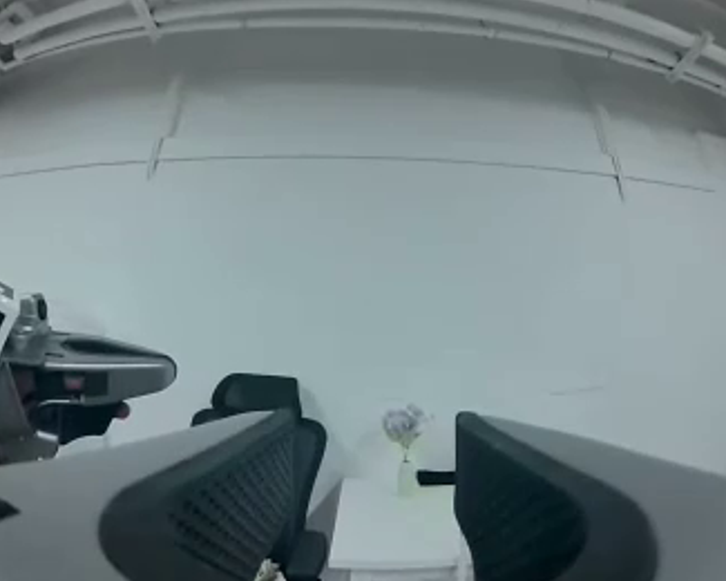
which is nearer, the surface at column 367, row 499 or the surface at column 452, row 208 I'd say the surface at column 367, row 499.
So how far away from us is the surface at column 389, row 347 in this picture? Measure in m. The depth is 1.32 metres.
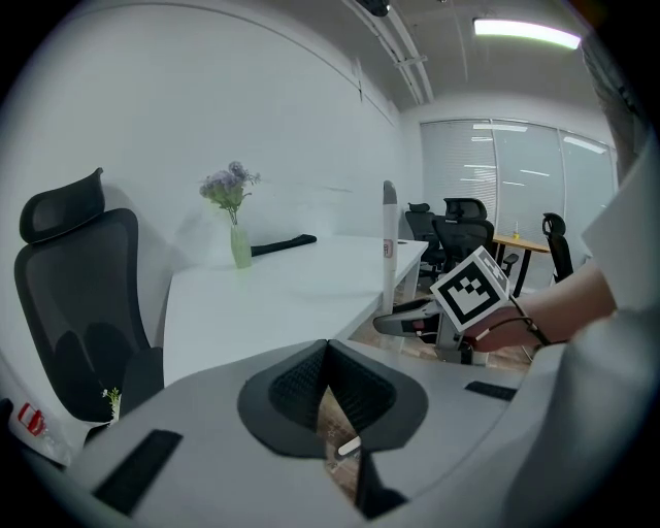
which is nearer, the surface at column 347, row 301 or the surface at column 409, row 191 I'd say the surface at column 347, row 301.
So how far away from us is the surface at column 332, row 184 in this picture? Measure in m. The depth is 0.94 metres.
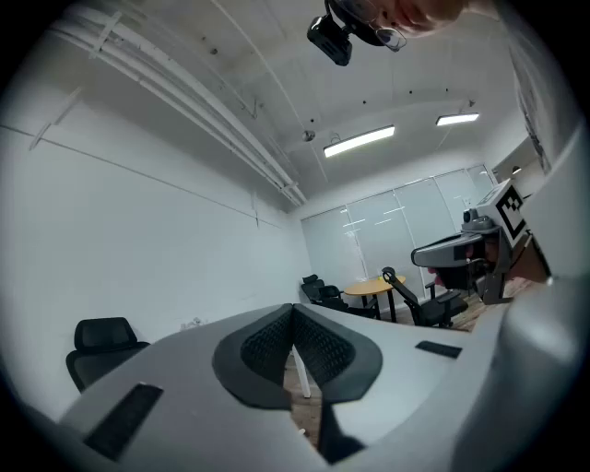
which is nearer, the surface at column 312, row 253 or the surface at column 371, row 266 I'd say the surface at column 371, row 266.
So how far away from us is the surface at column 384, row 259 in this picture? Measure in m. The depth is 2.37 metres.
